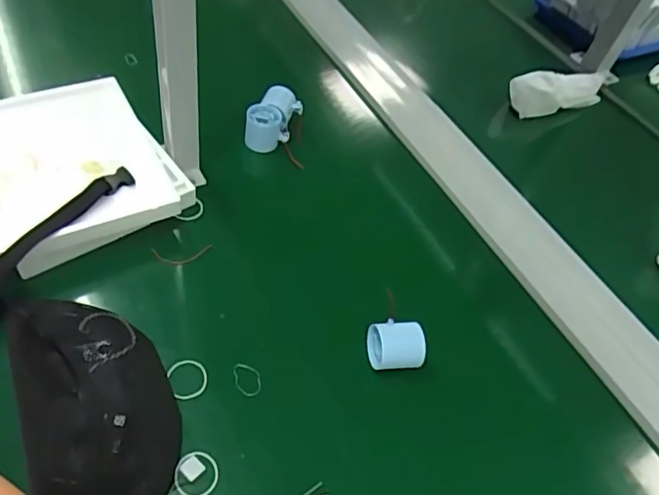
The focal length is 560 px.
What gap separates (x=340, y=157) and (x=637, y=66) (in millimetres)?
650

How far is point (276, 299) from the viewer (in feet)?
4.607

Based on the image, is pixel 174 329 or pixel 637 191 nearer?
pixel 174 329

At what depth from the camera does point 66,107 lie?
28.97 inches

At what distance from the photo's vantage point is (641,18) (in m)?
1.171

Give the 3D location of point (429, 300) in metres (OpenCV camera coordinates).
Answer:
(0.269, 0.152, 1.589)

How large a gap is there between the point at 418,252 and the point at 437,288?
0.133 metres

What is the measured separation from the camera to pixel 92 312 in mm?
617

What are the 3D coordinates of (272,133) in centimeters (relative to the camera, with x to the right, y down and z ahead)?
(-9.5, -17.8, 88.7)

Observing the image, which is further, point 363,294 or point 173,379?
point 363,294

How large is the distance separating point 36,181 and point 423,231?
1009 millimetres

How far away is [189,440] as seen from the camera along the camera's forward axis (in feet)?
1.857

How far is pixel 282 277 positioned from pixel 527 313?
2.240ft

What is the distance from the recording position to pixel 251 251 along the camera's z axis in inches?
52.95

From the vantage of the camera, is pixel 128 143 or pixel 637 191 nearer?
pixel 128 143

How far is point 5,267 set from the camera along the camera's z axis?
0.621m

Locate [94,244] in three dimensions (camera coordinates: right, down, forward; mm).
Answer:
(-303, -4, 688)

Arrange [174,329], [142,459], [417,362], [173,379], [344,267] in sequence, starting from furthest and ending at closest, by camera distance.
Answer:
[344,267]
[174,329]
[417,362]
[173,379]
[142,459]

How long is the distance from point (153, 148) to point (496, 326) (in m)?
1.170

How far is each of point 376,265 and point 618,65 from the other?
2.223 feet

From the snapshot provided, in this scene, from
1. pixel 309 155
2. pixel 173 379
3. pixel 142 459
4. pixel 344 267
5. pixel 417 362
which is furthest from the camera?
pixel 344 267

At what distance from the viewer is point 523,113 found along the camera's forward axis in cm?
110.5

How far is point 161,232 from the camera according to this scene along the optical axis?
74.6 centimetres
